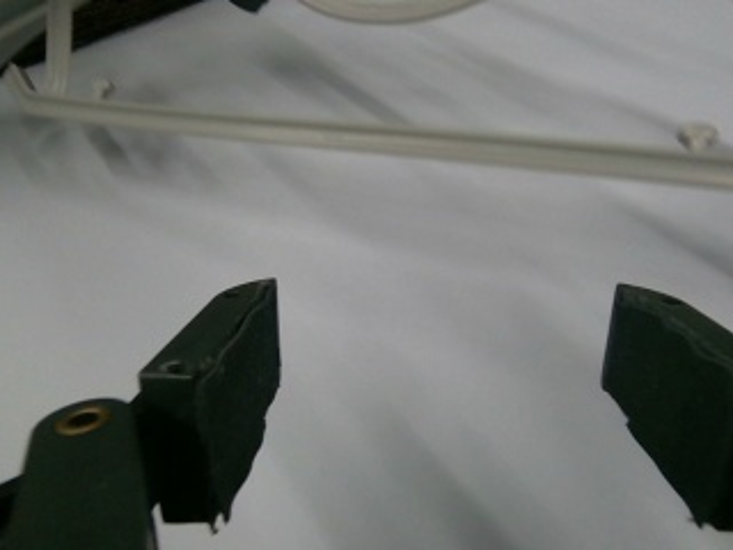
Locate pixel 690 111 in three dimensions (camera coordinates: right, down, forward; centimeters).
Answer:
(16.3, -8.3, 24.0)

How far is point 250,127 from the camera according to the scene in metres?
0.27

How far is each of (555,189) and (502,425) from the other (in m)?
0.11

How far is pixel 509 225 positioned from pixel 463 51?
0.14 meters

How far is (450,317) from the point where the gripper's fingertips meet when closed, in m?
0.08

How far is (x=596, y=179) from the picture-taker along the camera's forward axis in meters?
0.22

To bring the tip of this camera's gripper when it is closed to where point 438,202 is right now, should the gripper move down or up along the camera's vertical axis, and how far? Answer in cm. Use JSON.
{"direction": "up", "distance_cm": 3.9}

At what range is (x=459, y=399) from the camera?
169 mm

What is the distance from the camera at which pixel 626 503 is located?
0.14m

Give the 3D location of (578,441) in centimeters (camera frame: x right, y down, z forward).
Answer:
(6.8, 5.3, 15.5)

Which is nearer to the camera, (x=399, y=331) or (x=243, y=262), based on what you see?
(x=399, y=331)

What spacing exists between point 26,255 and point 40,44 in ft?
0.58

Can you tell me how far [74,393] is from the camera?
0.19 m

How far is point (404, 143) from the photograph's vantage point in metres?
0.25

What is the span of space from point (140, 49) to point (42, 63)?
0.07m

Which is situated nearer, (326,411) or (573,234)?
(326,411)

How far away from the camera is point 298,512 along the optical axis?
155mm

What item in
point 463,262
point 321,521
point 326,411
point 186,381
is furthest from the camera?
point 463,262

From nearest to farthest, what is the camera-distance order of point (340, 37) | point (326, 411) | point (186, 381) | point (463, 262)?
point (186, 381) → point (326, 411) → point (463, 262) → point (340, 37)

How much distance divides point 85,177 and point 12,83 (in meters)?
0.12

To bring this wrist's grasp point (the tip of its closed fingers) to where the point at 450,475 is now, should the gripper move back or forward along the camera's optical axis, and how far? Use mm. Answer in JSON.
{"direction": "forward", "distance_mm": 43}

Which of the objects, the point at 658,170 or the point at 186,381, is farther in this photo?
the point at 658,170

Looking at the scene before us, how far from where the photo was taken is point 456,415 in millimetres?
166

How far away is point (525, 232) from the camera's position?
209 millimetres

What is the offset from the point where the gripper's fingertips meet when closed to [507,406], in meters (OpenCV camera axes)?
(0.033, 0.038, 0.054)

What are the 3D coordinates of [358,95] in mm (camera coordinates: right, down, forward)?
(-4, -103, 286)

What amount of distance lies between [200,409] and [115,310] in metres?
0.17
